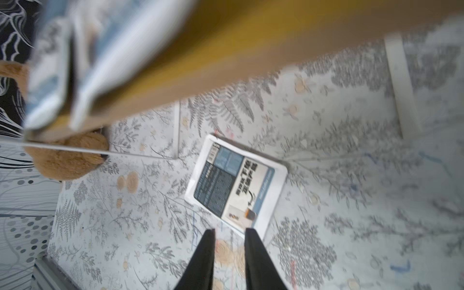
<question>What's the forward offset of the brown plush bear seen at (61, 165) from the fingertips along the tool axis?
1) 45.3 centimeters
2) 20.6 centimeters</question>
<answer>2</answer>
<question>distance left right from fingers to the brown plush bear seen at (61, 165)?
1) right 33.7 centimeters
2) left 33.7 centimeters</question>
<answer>2</answer>
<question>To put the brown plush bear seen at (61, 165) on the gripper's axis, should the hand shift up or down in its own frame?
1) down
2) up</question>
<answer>1</answer>
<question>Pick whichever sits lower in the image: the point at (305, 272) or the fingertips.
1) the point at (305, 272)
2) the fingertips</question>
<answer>1</answer>
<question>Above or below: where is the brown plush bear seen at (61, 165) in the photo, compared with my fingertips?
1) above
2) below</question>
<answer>1</answer>
